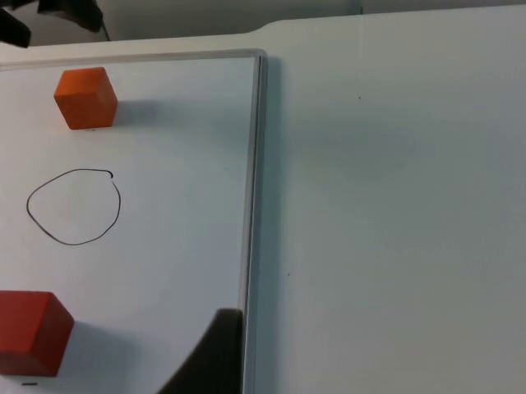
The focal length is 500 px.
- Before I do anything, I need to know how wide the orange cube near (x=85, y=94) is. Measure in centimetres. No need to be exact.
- About 7 centimetres across.
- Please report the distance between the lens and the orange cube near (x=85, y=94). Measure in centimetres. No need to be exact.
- Looks like 55 centimetres.
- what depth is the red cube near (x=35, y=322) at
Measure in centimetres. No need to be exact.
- 37 centimetres.
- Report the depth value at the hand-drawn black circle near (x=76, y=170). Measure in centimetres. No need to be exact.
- Somewhere near 54 centimetres.
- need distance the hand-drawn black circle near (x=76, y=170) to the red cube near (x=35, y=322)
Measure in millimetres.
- About 221 millimetres, straight-line.
